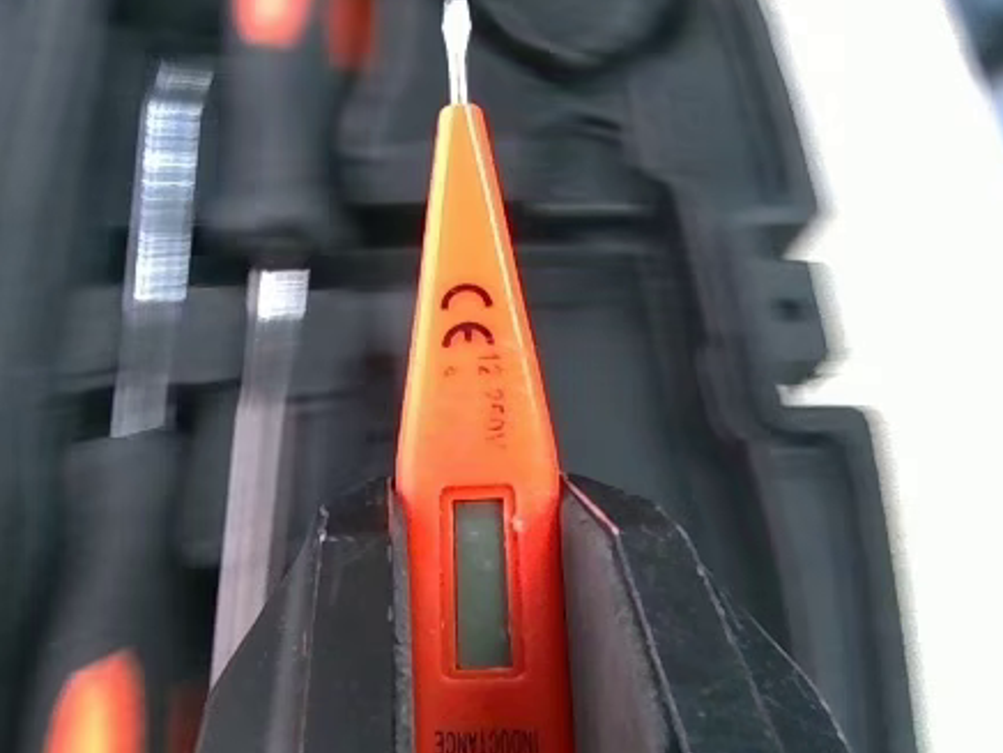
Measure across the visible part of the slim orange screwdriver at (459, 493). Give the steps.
Real span ≈ 1.6 cm
Edges: (396, 495), (560, 490)
Span in the image = sqrt((560 - 396)^2 + (495 - 490)^2) = 164 px
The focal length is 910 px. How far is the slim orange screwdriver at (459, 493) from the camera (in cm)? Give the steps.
Distance = focal length * real span / span in the image = 910 * 1.6 / 164 = 8.9 cm
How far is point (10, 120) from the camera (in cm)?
17.2
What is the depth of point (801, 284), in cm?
15.6
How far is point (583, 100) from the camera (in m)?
0.186
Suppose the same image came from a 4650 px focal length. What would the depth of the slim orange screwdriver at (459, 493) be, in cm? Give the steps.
Distance = focal length * real span / span in the image = 4650 * 1.6 / 164 = 45.4 cm
